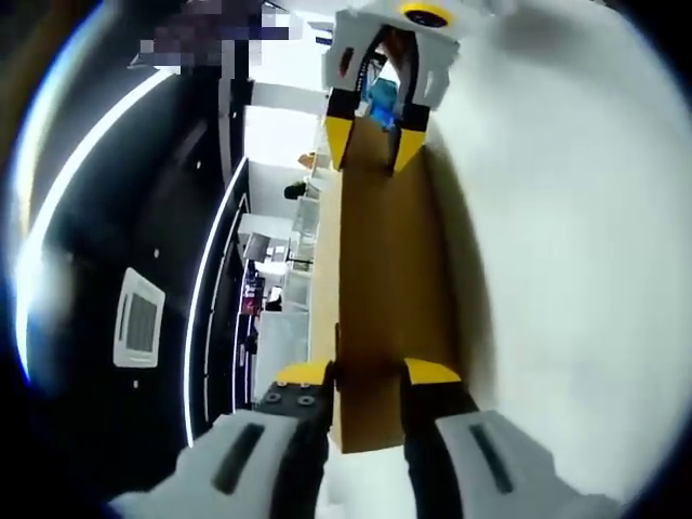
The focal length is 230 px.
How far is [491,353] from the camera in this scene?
12.6 centimetres

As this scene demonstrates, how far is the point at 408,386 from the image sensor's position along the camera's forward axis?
9.2 centimetres

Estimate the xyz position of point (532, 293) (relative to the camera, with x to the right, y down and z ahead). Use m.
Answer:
(0.101, 0.018, 0.106)

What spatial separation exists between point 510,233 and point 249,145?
5.912 metres

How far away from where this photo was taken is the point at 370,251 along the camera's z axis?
0.152 meters

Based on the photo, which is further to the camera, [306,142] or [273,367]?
[306,142]

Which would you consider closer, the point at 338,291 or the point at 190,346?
the point at 338,291

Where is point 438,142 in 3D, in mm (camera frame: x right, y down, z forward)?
(87, -137, 222)

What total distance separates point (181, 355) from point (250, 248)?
2249 mm

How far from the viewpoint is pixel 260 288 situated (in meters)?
3.314

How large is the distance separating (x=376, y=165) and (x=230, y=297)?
595.6 cm

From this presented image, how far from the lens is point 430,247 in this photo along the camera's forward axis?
177 millimetres

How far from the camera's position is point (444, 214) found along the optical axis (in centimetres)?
19.9

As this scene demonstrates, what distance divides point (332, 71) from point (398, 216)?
4.94 inches

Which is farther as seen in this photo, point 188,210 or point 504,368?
point 188,210

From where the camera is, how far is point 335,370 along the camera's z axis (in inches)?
4.55

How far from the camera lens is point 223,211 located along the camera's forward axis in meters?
4.240

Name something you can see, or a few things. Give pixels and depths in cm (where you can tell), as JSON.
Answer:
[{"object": "long brown cardboard lid", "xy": [383, 280], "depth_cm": 14.7}, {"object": "pale white counter", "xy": [562, 237]}, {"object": "square vent", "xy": [137, 317]}]
